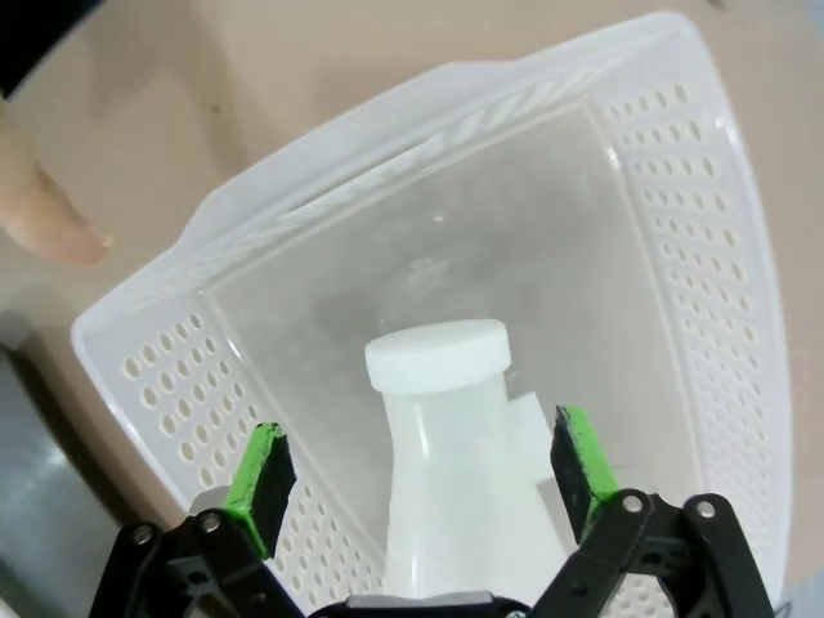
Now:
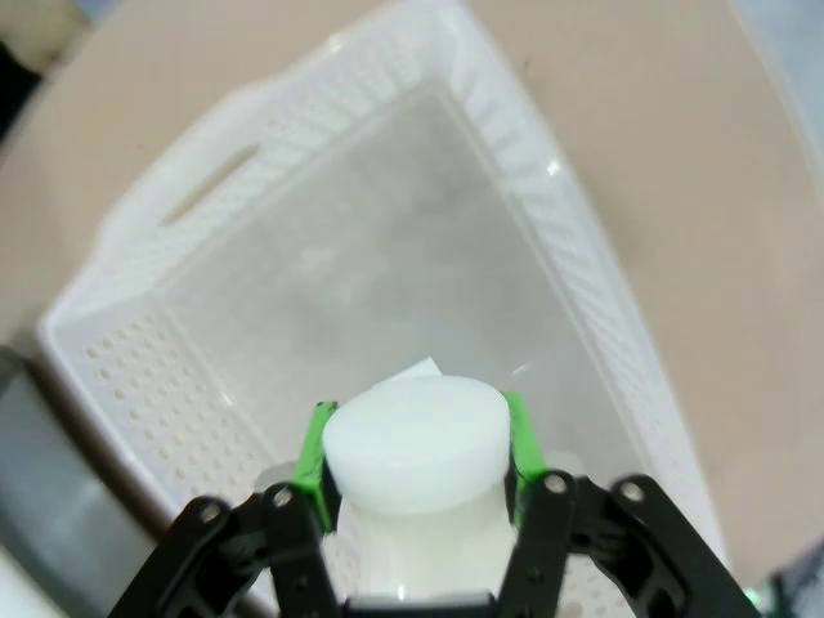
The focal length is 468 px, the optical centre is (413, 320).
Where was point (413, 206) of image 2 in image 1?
[542, 227]
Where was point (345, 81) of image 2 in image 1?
[551, 82]
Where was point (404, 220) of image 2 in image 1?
[530, 241]
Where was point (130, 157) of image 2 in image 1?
[191, 116]
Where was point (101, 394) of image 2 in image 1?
[148, 422]
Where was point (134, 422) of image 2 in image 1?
[188, 457]
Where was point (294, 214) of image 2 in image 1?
[404, 216]
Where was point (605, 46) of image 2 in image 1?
[733, 96]
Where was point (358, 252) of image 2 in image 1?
[473, 270]
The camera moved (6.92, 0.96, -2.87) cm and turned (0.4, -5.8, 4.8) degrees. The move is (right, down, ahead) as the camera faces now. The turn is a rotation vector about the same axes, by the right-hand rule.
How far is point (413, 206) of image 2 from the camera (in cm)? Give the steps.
In image 1: (542, 227)
Lens distortion: small
With the camera's turn undone = (542, 227) rotated by (-0.4, 5.8, -4.8) degrees = (586, 215)
Shift in x = 586 - 413 = 173 px
Pixels from centre = 586 - 413 = 173 px
Depth = (focal length · move right - pixels from centre · move ahead) / shift = (468 · 6.92 - 173 · (-2.87)) / 173 = (3238.56 - (-496.51)) / 173 = 3735.07 / 173 = 21.6 cm
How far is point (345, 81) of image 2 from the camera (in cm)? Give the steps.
In image 1: (551, 82)
Lens distortion: too large to triangulate
Depth by eye ≈ 14.4 cm
